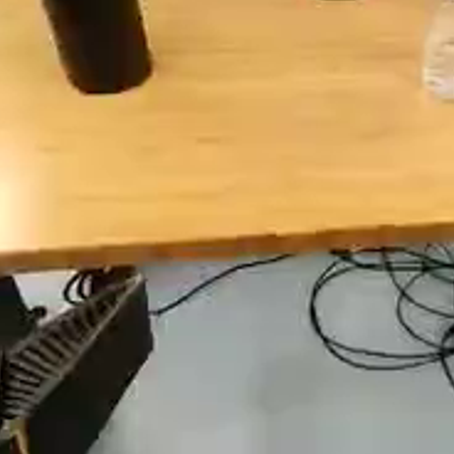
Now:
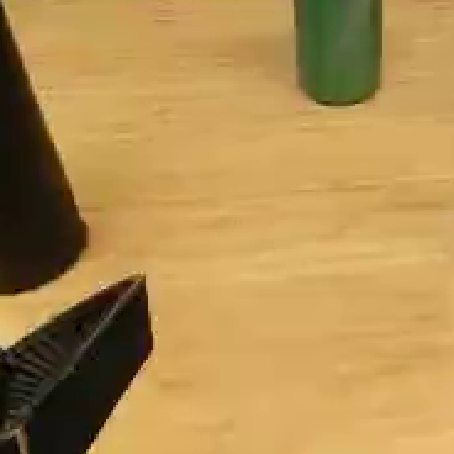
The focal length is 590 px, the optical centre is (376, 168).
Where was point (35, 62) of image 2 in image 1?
out of view
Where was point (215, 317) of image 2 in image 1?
[244, 109]
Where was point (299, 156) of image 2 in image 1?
[305, 28]
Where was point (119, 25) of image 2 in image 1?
out of view
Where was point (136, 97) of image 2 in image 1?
out of view
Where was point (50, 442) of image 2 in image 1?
on the gripper
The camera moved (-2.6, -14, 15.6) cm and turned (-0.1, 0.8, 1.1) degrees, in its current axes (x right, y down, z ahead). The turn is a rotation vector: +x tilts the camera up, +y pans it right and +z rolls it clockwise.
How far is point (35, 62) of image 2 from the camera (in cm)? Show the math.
Match in image 1: out of view, so can't triangulate
Estimated depth ≈ 56.7 cm
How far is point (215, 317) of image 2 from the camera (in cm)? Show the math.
Match in image 1: (244, 109)
Lens distortion: small
Corrected for the turn = (244, 109) rotated by (0.1, -0.8, -1.1) degrees = (234, 110)
Disparity in y = 110 − 317 = -207 px
Pixels from centre = 110 − 168 = -58 px
Depth = (focal length × move down − pixels from centre × move ahead) / disparity = (590 × (-14) − (-58) × 15.6) / (-207) = (-8260 − (-904.8)) / (-207) = -7355.2 / (-207) = 35.5 cm
